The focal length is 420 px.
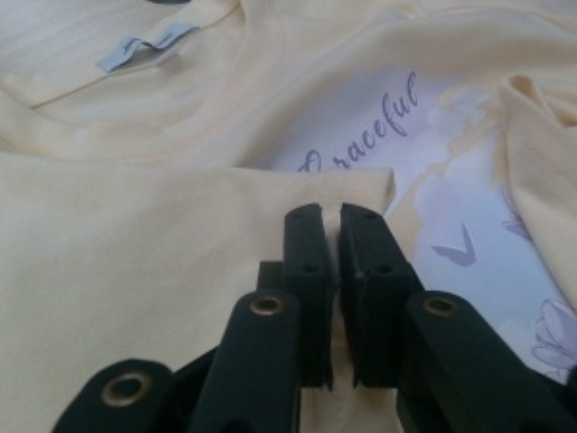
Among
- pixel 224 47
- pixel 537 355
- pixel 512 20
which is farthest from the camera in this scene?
pixel 224 47

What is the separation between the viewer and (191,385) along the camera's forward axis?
0.067 m

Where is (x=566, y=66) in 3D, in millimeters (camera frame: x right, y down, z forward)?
(132, -71, 195)

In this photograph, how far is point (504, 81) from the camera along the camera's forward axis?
0.553ft

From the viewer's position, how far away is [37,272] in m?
0.116

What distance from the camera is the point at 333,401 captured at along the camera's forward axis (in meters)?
0.093

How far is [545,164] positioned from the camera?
15.9 centimetres

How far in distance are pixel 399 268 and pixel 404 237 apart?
3.13 inches

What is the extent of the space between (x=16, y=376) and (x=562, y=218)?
180mm

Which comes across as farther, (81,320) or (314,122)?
(314,122)

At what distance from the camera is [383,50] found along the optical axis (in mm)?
179

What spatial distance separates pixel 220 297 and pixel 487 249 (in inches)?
4.03

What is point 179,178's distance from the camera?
14.0 cm

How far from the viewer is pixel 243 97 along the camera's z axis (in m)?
0.188

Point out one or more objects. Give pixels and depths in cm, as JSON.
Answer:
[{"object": "T-shirt", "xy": [77, 272], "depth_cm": 11.6}]

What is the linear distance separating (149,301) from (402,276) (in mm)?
68

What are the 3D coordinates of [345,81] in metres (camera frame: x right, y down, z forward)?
(0.024, -0.057, 0.176)

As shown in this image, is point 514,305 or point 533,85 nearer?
point 514,305
